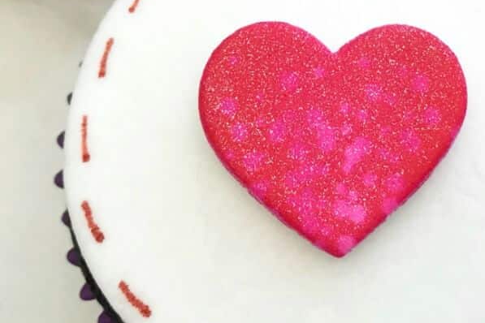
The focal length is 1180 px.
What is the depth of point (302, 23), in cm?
15.7
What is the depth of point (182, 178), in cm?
15.4
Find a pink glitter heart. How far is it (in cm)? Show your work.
Pixel: (331, 122)
Edge pixels: (201, 119), (460, 124)
Span in the image = sqrt((460 - 201)^2 + (124 - 119)^2) = 259 px
True span ≈ 3.3 cm
Distance from the camera = focal length * true span / span in the image = 1180 * 3.3 / 259 = 15.0 cm
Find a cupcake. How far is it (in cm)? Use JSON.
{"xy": [326, 163], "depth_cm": 14.8}
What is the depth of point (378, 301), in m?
0.149
